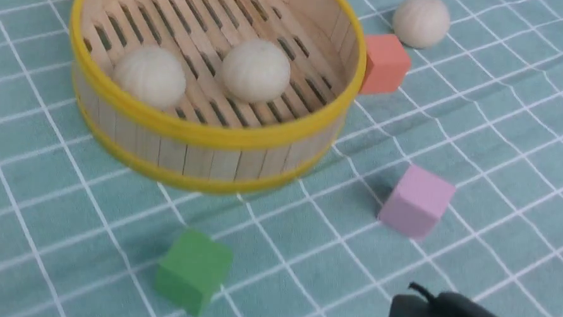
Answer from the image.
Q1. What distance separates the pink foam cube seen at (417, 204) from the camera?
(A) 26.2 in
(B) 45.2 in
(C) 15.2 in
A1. C

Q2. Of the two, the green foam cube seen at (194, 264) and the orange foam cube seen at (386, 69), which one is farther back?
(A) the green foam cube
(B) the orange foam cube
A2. B

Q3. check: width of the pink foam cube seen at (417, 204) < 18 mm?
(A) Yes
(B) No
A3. B

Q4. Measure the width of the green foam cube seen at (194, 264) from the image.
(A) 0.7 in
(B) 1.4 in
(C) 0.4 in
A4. B

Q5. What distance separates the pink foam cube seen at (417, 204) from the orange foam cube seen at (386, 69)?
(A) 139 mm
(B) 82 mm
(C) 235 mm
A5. A

